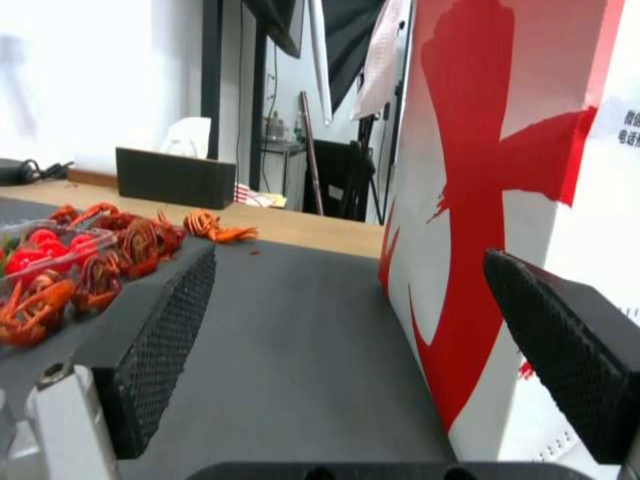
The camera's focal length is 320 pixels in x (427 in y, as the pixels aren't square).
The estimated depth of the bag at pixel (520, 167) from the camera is 16 centimeters.
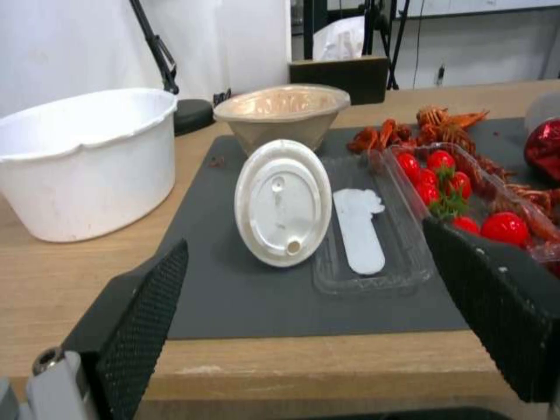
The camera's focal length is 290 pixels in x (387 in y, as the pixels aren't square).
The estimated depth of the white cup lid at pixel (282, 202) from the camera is 25 centimeters.
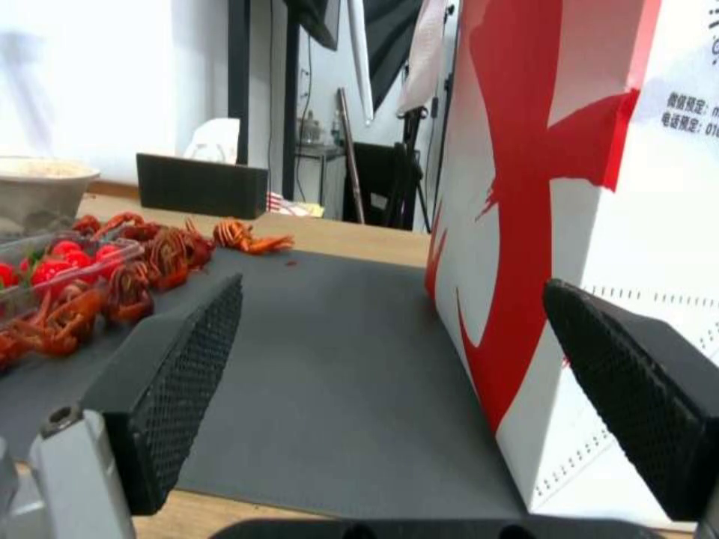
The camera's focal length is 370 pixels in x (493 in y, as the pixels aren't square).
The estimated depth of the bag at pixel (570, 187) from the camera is 17 centimeters.
